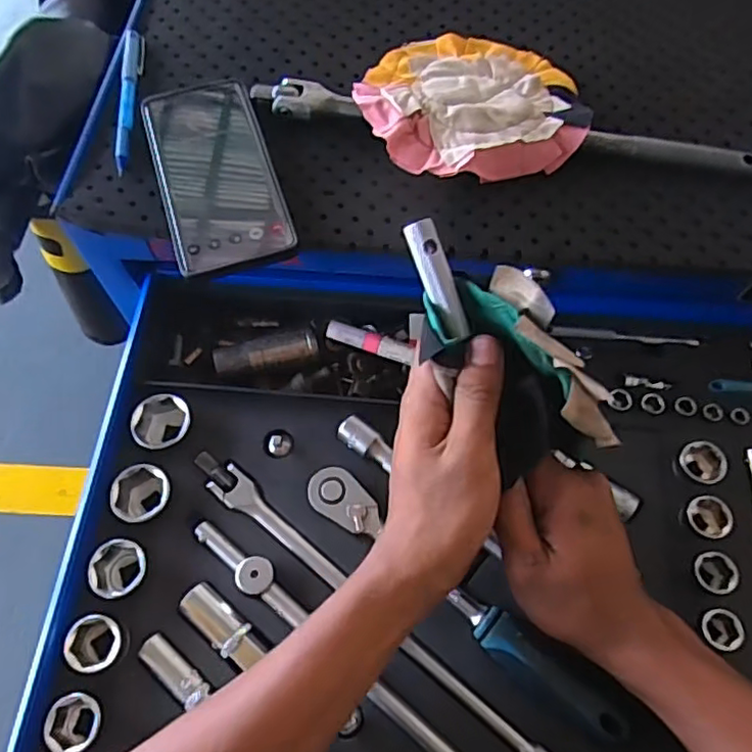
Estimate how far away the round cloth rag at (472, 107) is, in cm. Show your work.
Edge pixels: (352, 95), (591, 121)
True span across the line of sight: about 17.3 cm
Span in pixels = sqrt((591 - 352)^2 + (121 - 95)^2) = 240 px
Focal length: about 630 px
Distance = focal length * true span / span in pixels = 630 * 17.3 / 240 = 45.4 cm
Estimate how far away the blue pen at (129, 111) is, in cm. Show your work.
Edge pixels: (136, 31), (120, 175)
True span across the line of sight: about 10.7 cm
Span in pixels = sqrt((136 - 120)^2 + (175 - 31)^2) = 145 px
Distance = focal length * true span / span in pixels = 630 * 10.7 / 145 = 46.5 cm
